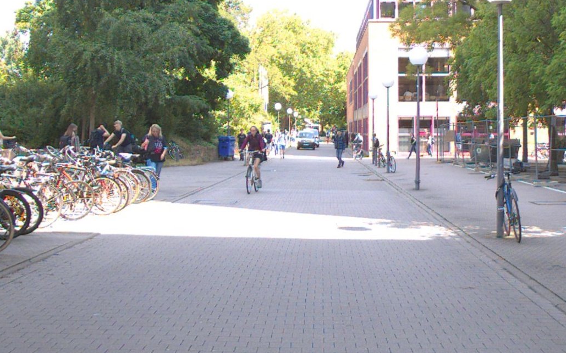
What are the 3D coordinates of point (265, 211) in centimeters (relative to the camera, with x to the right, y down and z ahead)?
(-35, 69, 1856)

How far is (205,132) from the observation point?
49.7m

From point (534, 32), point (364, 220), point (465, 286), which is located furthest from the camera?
point (534, 32)

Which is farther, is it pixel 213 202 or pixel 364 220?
pixel 213 202

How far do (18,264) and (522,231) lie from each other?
7318 mm

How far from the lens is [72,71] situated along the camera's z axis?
34.2 m

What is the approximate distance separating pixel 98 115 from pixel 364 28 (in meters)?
36.0

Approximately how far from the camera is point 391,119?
204ft

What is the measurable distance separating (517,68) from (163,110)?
803 inches

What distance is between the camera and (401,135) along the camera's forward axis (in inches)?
2447

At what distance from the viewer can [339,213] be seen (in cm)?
1823

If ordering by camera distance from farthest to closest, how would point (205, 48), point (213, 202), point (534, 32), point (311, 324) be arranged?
point (205, 48)
point (534, 32)
point (213, 202)
point (311, 324)

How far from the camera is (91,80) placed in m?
33.9

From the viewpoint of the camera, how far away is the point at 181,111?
49631 mm

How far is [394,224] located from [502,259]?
4749 mm

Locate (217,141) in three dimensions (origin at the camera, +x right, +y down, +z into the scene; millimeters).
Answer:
(-3918, -2038, 53650)

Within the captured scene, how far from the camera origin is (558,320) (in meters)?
7.62

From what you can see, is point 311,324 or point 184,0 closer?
point 311,324

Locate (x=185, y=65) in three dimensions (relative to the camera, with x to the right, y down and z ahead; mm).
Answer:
(-4639, -5076, 42680)

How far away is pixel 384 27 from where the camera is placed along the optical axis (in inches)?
2431

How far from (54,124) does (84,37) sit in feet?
13.2

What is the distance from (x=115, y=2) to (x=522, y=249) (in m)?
27.2

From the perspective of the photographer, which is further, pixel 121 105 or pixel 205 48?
pixel 205 48
